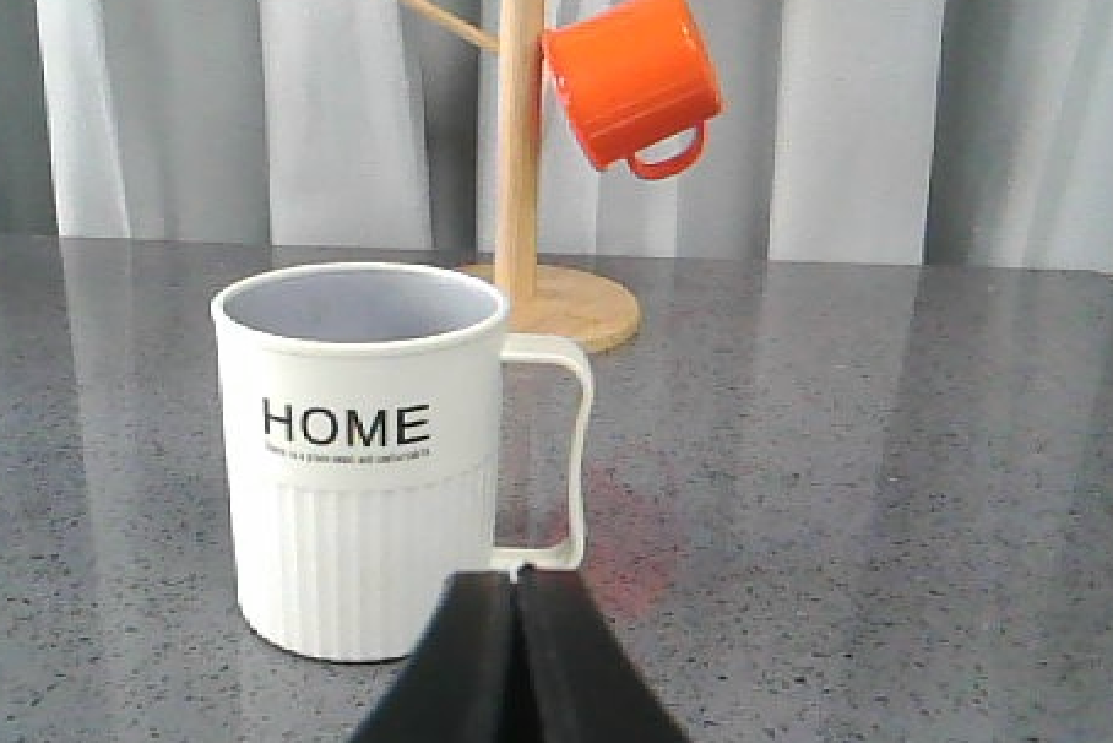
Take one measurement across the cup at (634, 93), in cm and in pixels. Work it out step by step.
True size ≈ 6.9 cm
Opposite edges: (570, 118), (712, 64)
Apparent size = sqrt((712 - 570)^2 + (118 - 64)^2) = 152 px
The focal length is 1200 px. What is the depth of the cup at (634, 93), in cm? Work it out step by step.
Distance = focal length * true size / apparent size = 1200 * 6.9 / 152 = 54.5 cm
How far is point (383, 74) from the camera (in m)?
0.722
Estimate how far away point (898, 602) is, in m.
0.374
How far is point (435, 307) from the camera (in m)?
0.371
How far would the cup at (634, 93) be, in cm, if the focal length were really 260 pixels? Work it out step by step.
Distance = focal length * true size / apparent size = 260 * 6.9 / 152 = 11.8 cm
